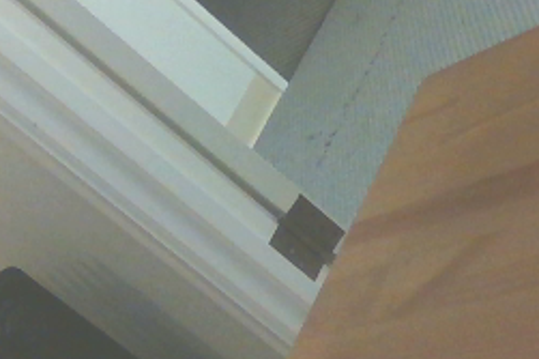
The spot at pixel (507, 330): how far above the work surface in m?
0.000
